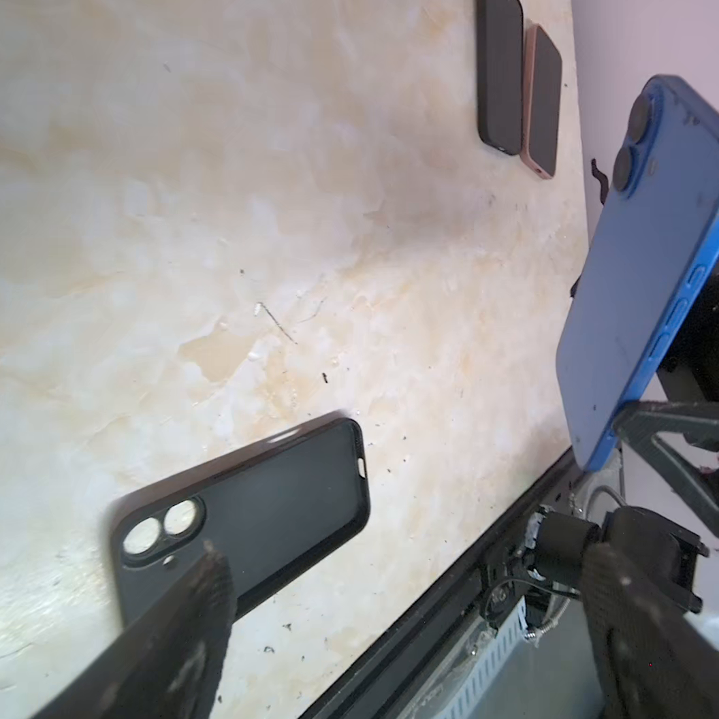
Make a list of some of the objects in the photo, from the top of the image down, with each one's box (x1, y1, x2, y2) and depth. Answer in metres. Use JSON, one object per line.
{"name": "black smartphone", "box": [521, 25, 562, 178], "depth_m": 0.518}
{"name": "black phone case", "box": [109, 417, 370, 626], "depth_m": 0.265}

